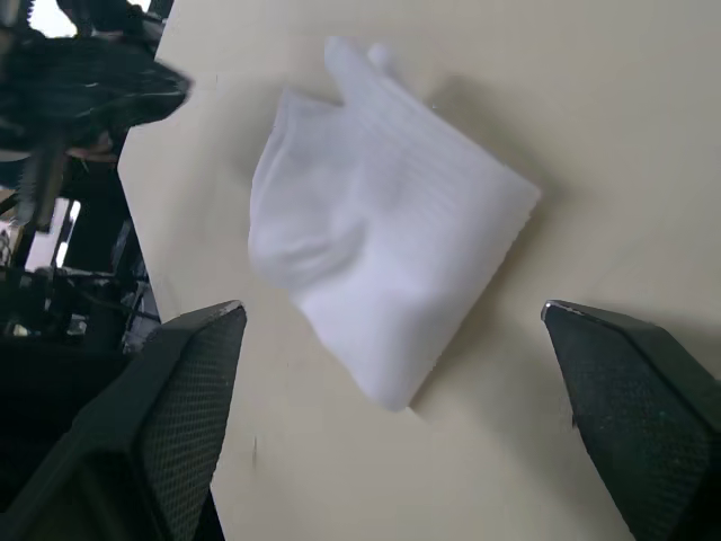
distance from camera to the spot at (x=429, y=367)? 13.9 cm or so.
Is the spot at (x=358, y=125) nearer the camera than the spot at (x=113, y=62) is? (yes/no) Yes.
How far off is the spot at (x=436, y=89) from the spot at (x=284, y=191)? 7.2 cm
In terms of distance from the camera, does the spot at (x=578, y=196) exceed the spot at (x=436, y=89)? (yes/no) No.
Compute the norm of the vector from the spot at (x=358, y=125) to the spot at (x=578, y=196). About 6.9 cm, straight-line.
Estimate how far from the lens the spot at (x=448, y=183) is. Around 11.4 cm.
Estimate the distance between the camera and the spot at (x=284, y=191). Its depth is about 16.8 cm.
